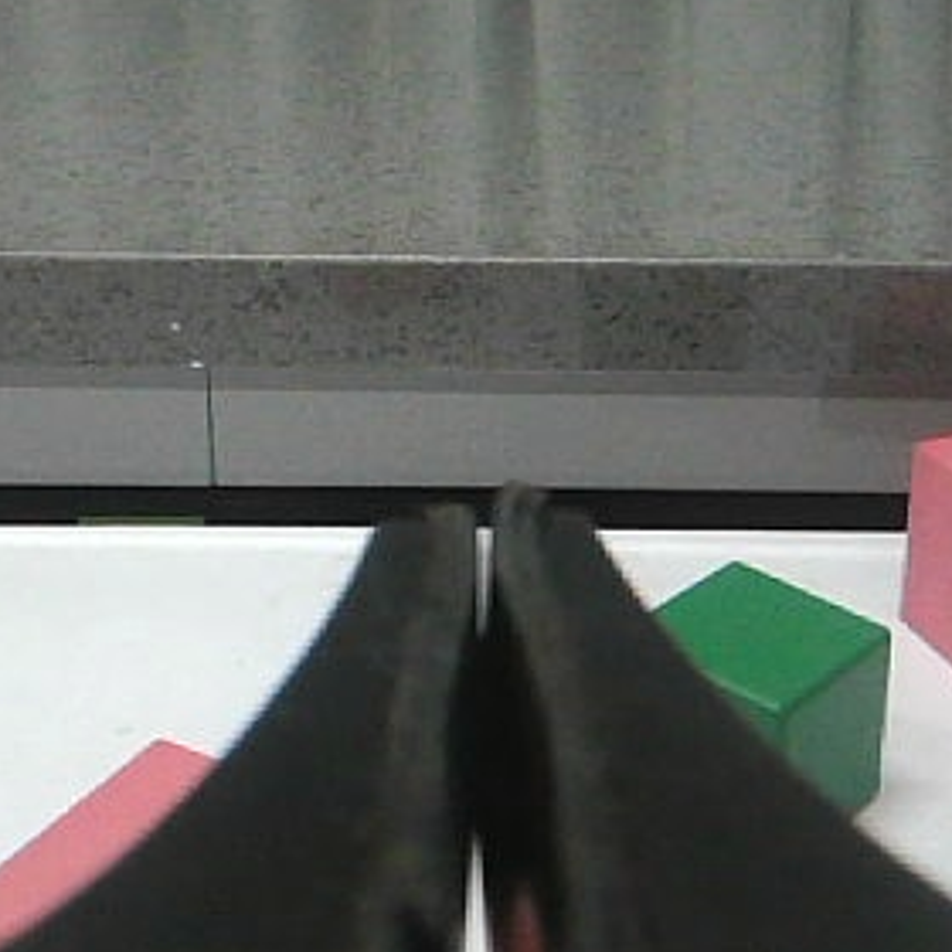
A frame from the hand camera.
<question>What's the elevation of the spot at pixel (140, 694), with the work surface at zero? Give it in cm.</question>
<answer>0.0</answer>
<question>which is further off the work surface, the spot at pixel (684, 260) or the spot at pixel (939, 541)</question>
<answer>spot at pixel (684, 260)</answer>
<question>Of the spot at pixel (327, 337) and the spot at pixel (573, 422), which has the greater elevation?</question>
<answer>spot at pixel (327, 337)</answer>
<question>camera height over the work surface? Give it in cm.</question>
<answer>27.7</answer>
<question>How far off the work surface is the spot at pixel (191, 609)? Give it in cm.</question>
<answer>0.0</answer>
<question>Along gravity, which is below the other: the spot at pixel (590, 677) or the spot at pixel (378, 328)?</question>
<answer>spot at pixel (378, 328)</answer>
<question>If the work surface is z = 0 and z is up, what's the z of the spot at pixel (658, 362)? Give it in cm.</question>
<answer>5.9</answer>
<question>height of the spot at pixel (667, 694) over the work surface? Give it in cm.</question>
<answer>22.5</answer>
